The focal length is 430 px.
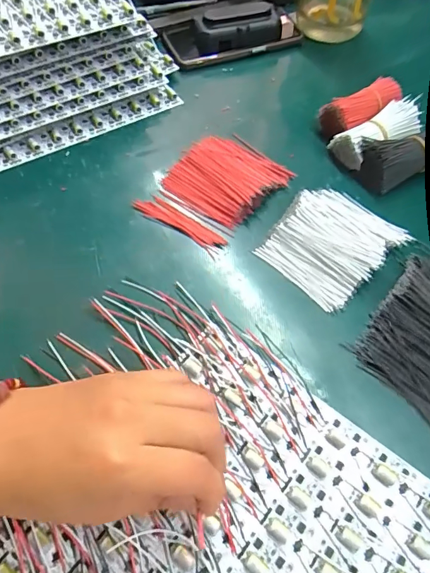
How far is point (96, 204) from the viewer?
0.400m

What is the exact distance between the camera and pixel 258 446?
0.927 ft

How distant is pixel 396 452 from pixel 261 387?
0.097 m

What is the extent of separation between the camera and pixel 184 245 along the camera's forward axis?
0.372 metres

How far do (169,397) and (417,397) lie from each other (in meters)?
0.186

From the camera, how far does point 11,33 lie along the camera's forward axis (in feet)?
1.342

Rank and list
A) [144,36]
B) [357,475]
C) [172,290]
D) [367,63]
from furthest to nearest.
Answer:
[367,63] > [144,36] > [172,290] > [357,475]

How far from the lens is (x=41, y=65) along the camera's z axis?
1.395 ft

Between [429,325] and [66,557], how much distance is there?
0.284 m

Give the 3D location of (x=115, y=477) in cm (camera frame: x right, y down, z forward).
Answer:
(-4.2, 8.1, 18.4)

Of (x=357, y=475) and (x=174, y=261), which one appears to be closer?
(x=357, y=475)

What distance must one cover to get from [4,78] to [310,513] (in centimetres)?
44.8

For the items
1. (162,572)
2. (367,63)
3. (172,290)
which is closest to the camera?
(162,572)

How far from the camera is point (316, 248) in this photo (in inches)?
14.00

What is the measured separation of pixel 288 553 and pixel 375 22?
608 millimetres

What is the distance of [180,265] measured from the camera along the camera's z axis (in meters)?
0.359

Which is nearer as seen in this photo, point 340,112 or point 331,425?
point 331,425

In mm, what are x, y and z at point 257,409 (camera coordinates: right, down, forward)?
(30, 85, 296)

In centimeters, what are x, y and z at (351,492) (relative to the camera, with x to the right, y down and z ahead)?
(8.6, 12.9, 26.9)

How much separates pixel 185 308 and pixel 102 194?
0.148 meters

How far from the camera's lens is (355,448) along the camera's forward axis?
0.283 m

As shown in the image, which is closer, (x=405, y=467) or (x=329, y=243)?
(x=405, y=467)

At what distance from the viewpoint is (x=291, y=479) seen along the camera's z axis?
0.272 m
